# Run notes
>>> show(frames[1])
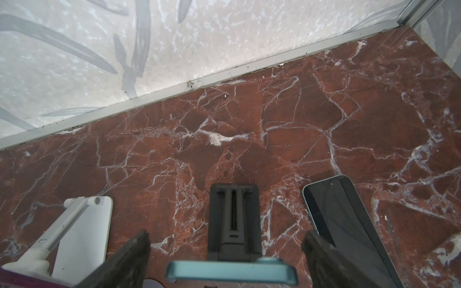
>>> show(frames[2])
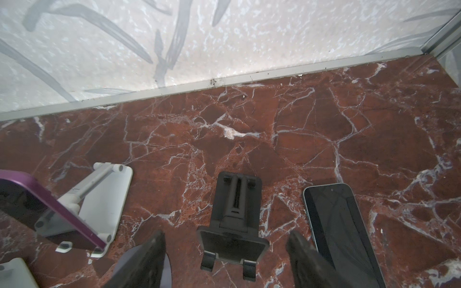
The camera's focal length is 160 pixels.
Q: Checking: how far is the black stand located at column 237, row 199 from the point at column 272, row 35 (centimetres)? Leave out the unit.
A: 28.4
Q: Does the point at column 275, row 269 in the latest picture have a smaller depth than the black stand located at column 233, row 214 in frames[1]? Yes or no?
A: no
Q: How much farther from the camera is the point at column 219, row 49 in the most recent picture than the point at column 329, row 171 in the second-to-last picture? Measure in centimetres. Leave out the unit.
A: 7.2
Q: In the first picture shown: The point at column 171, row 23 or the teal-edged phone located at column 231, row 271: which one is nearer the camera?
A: teal-edged phone located at column 231, row 271
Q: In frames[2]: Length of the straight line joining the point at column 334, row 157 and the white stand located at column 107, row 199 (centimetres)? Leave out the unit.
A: 37.2
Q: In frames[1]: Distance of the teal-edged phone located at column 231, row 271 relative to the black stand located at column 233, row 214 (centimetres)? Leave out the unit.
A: 10.5
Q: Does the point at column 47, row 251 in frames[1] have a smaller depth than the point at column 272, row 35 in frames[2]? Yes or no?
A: yes
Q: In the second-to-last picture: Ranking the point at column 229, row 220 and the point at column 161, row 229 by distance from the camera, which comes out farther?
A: point at column 161, row 229
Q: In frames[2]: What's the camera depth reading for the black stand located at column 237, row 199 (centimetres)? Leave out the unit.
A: 20.5
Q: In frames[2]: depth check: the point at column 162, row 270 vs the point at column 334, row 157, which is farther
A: point at column 334, row 157
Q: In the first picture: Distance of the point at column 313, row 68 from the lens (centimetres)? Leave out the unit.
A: 30.5
